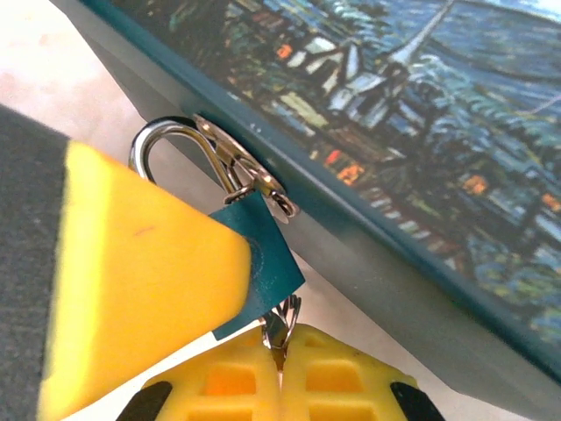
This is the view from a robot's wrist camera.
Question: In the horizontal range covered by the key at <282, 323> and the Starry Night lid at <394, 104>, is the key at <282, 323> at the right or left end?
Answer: left

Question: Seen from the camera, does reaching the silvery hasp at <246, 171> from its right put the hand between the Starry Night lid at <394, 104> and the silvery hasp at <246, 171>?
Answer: yes

